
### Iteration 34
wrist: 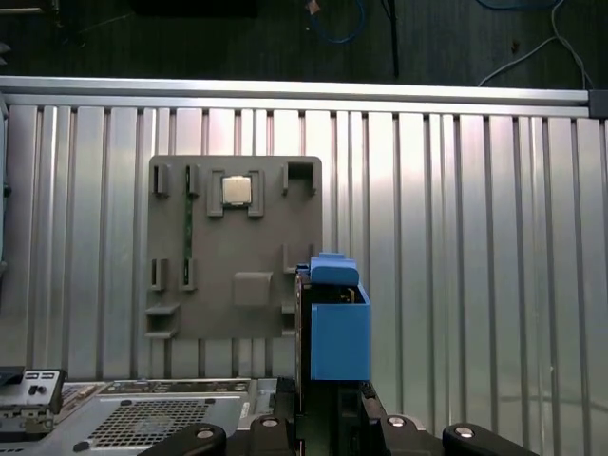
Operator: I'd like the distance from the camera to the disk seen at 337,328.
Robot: 0.125 m
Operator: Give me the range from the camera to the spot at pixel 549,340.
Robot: 0.465 m
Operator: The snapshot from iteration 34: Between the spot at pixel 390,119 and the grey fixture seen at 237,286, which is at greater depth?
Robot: The spot at pixel 390,119
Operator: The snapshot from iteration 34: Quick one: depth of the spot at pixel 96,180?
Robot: 0.445 m

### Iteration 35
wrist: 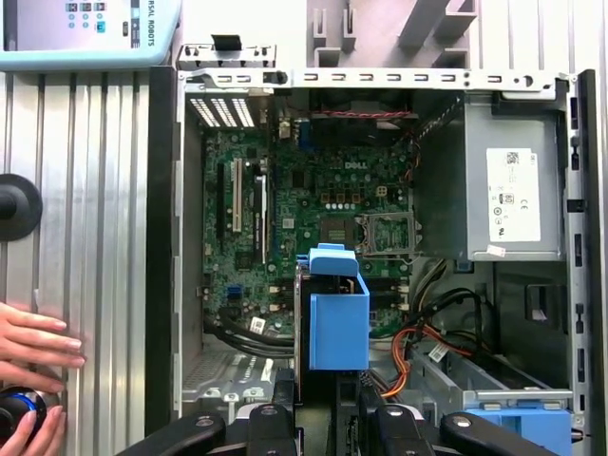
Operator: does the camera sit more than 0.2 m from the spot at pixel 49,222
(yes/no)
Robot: Yes
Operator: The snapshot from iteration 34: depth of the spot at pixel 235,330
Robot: 0.440 m

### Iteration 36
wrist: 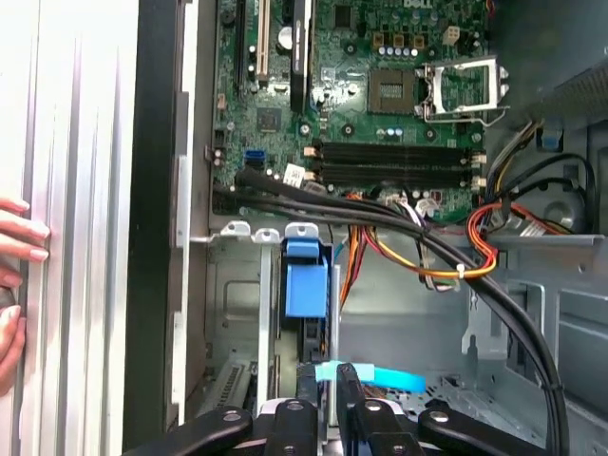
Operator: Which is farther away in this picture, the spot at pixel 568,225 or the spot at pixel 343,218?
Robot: The spot at pixel 568,225
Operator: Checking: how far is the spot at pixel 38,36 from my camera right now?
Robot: 0.348 m
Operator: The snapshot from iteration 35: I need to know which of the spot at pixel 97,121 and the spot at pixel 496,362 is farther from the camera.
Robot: The spot at pixel 97,121
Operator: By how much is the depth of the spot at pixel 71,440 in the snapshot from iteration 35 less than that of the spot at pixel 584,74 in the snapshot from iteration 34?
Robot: 0.895 m
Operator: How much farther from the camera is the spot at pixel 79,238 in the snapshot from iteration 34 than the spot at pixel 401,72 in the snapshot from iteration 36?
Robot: 0.101 m
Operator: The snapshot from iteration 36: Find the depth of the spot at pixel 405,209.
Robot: 0.305 m
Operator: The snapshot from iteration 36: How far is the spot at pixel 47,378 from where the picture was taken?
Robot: 0.344 m
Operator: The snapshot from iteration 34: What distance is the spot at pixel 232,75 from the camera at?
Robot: 1.268 m
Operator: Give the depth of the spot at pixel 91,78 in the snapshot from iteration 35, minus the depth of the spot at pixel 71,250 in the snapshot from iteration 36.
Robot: 0.124 m
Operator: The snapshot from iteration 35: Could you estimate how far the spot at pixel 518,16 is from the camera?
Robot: 0.478 m
